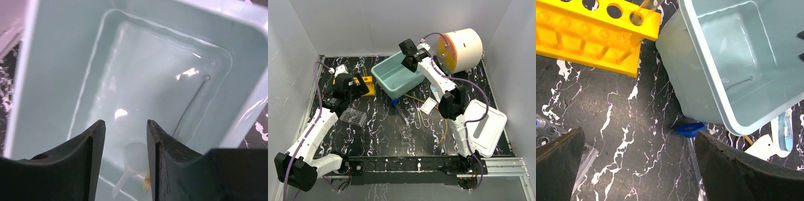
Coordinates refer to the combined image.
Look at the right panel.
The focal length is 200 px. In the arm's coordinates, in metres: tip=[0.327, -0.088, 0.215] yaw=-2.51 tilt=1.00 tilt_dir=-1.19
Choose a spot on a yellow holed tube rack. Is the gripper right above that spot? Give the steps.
Yellow holed tube rack: pixel (570, 31)
Where the gripper would land: (597, 129)
Gap right in the picture ≈ -0.049 m
Gap up in the picture ≈ 0.156 m
Picture right, in the arm's axes = (cos(yaw), sin(yaw)) = (cos(-2.51), sin(-2.51)) = (-0.807, -0.590)
Picture up, in the arm's axes = (-sin(yaw), cos(yaw)) = (0.590, -0.807)
Move = gap right × picture right + gap up × picture up = -0.049 × (-0.807, -0.590) + 0.156 × (0.590, -0.807) = (0.132, -0.097) m
Target = tip + move = (0.327, -0.088) + (0.132, -0.097) = (0.459, -0.185) m
Length of the move = √(0.132² + (-0.097)²) = 0.164 m
Lined up (within 0.02 m)? 0.164 ≥ 0.02, so no
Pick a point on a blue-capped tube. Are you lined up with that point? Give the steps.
Blue-capped tube: pixel (690, 129)
Where the gripper would land: (597, 129)
Gap right in the picture ≈ 0.160 m
Gap up in the picture ≈ 0.000 m
Picture right, in the arm's axes = (cos(yaw), sin(yaw)) = (cos(-2.51), sin(-2.51)) = (-0.807, -0.590)
Picture up, in the arm's axes = (-sin(yaw), cos(yaw)) = (0.590, -0.807)
Move = gap right × picture right + gap up × picture up = 0.160 × (-0.807, -0.590) + 0.000 × (0.590, -0.807) = (-0.129, -0.094) m
Target = tip + move = (0.327, -0.088) + (-0.129, -0.094) = (0.198, -0.182) m
Length of the move = √((-0.129)² + (-0.094)²) = 0.160 m
Lined up (within 0.02 m)? 0.160 ≥ 0.02, so no
